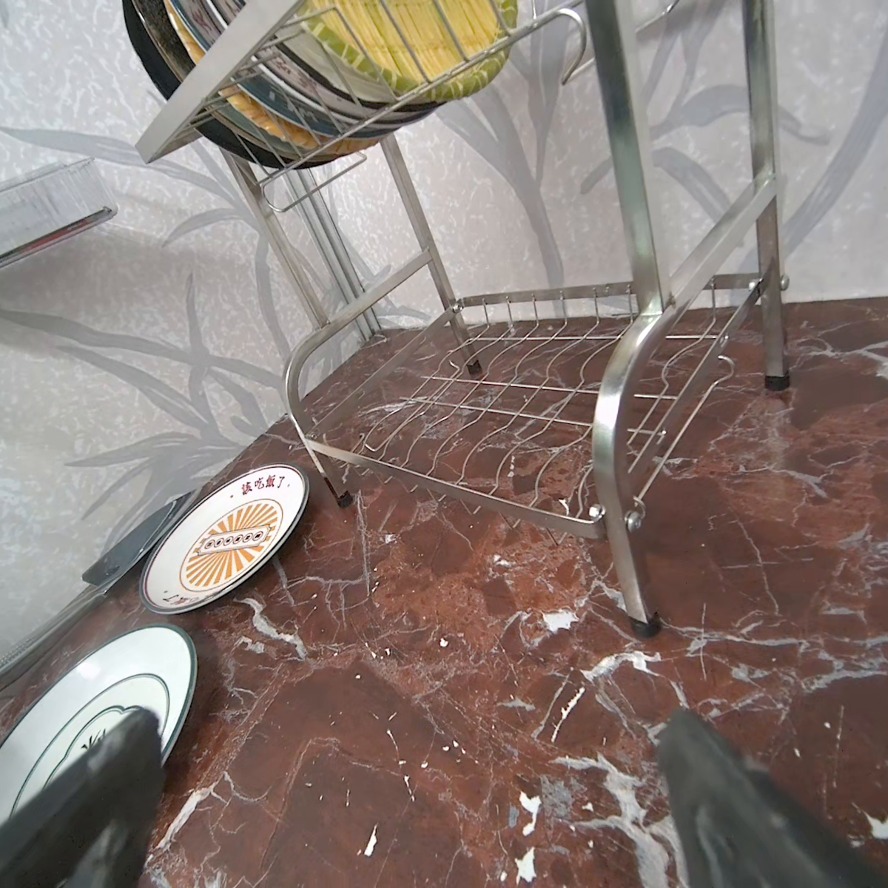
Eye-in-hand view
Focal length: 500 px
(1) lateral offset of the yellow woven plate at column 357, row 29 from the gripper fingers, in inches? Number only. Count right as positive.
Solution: -0.8
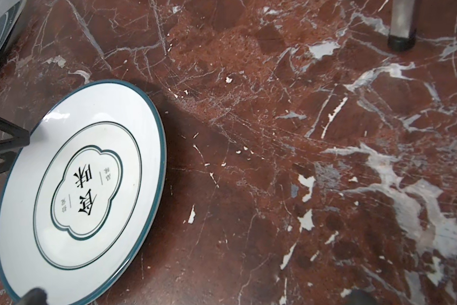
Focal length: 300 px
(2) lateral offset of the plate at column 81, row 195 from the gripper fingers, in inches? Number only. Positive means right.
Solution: -4.1
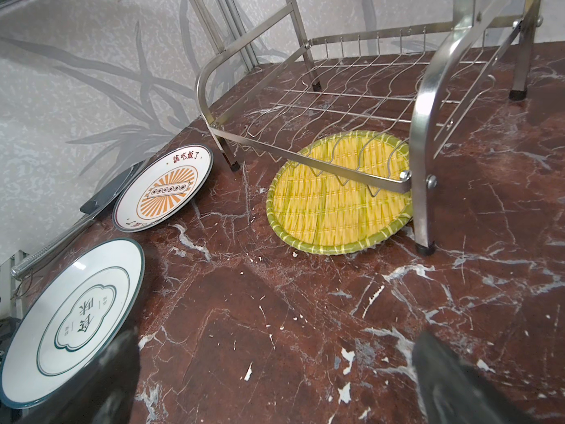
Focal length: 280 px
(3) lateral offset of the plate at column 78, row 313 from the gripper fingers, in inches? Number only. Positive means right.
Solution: -10.2
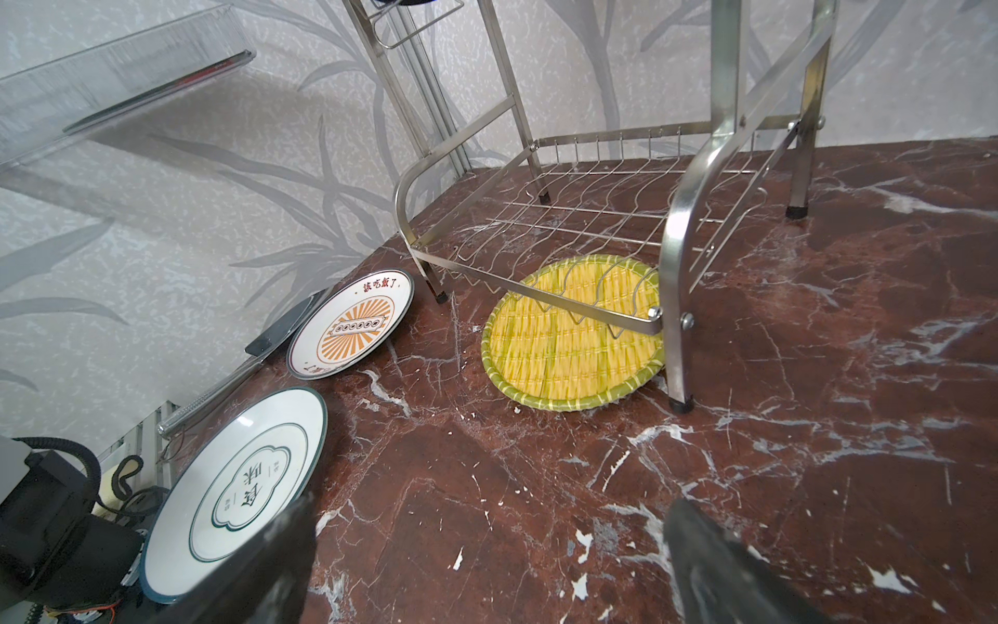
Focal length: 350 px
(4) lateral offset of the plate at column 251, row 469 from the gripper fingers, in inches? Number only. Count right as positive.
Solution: -10.0
